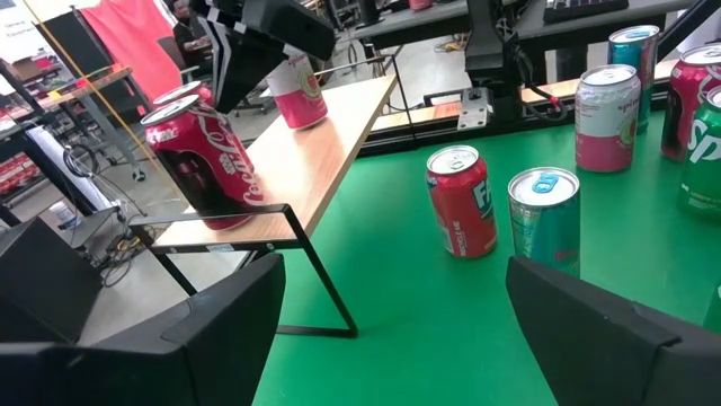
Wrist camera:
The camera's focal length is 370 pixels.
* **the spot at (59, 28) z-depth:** 4.071 metres
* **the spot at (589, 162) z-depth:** 0.476 metres
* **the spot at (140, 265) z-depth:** 2.472 metres
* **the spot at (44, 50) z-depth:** 4.345 metres
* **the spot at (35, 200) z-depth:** 3.722 metres
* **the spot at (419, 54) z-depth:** 3.846 metres
